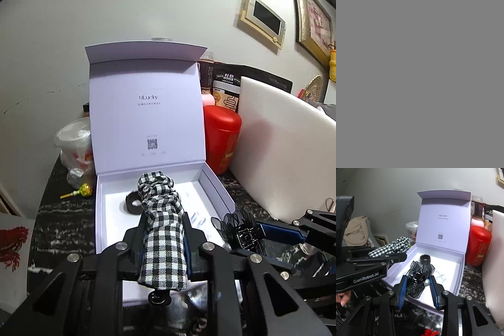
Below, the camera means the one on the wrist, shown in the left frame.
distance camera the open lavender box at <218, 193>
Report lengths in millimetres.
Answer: The z-distance from the camera to the open lavender box at <218, 193> is 292 millimeters.
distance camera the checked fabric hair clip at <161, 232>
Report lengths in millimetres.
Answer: The z-distance from the camera to the checked fabric hair clip at <161, 232> is 80 millimeters.
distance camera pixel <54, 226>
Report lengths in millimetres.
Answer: The z-distance from the camera to pixel <54, 226> is 237 millimeters.
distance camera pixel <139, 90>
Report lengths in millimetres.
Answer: The z-distance from the camera to pixel <139, 90> is 271 millimeters.
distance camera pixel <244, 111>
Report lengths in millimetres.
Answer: The z-distance from the camera to pixel <244, 111> is 310 millimeters.
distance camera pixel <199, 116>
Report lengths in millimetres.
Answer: The z-distance from the camera to pixel <199, 116> is 311 millimeters.
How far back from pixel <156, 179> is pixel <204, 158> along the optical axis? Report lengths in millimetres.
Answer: Relative to the camera, pixel <204, 158> is deeper than pixel <156, 179> by 211 millimeters.
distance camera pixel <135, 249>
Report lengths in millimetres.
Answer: The distance between the camera and pixel <135, 249> comes out to 73 millimeters.
